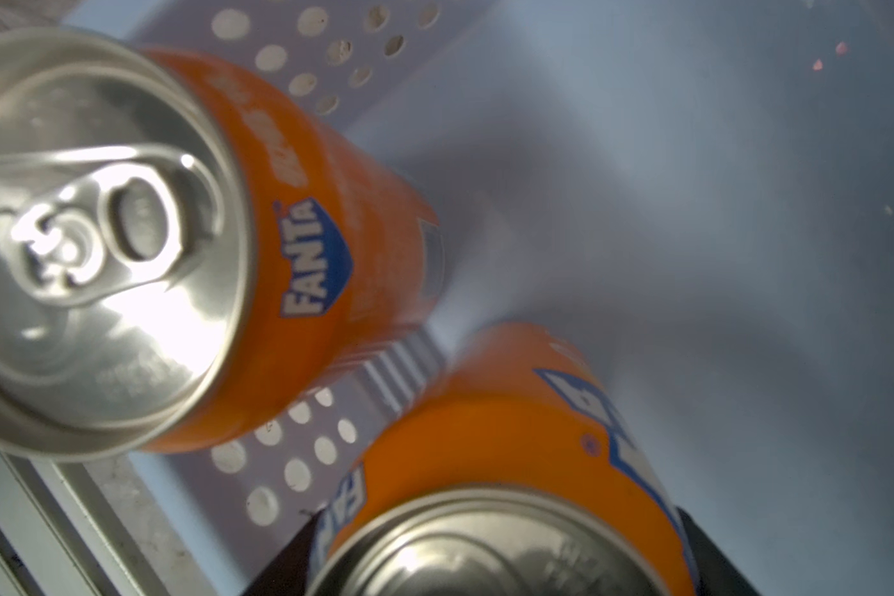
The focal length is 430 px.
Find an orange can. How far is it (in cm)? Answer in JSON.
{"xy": [500, 500], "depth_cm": 5.6}
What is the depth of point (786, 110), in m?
0.158
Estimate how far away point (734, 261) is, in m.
0.161
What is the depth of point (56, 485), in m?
0.190
